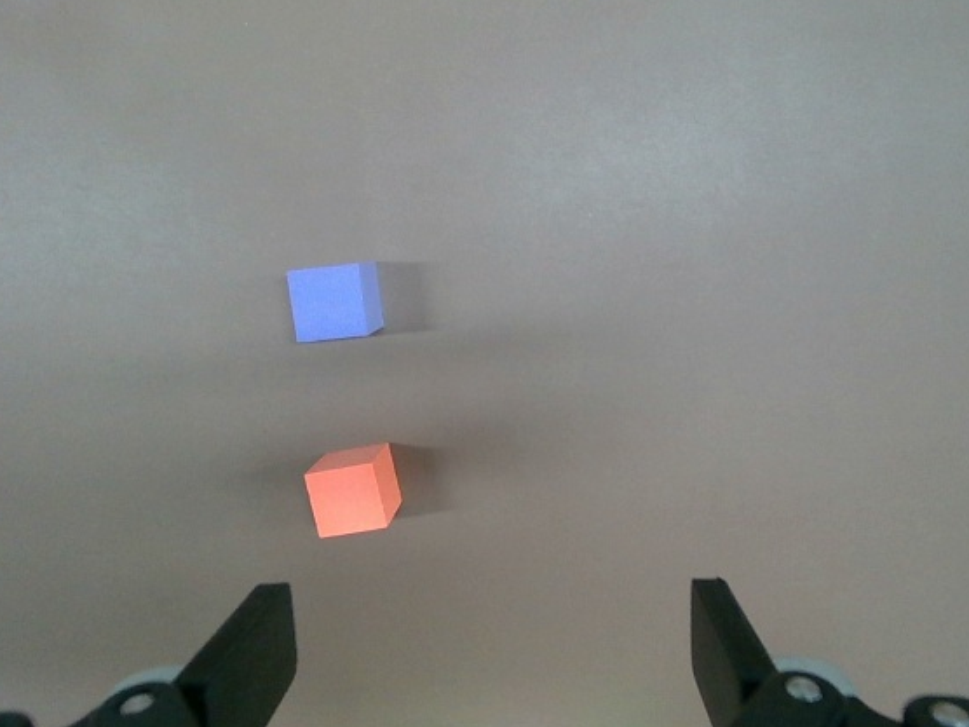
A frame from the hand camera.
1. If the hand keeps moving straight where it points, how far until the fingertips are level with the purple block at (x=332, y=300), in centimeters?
About 39.6 cm.
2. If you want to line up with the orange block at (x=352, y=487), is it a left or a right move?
Left.
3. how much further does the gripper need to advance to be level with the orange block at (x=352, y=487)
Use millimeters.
About 408 mm.
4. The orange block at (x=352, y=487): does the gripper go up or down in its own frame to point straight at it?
Down.
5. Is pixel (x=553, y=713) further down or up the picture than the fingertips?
Down.
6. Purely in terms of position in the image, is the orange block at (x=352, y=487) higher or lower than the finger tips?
Higher.
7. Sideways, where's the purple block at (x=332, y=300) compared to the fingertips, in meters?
0.153 m left.
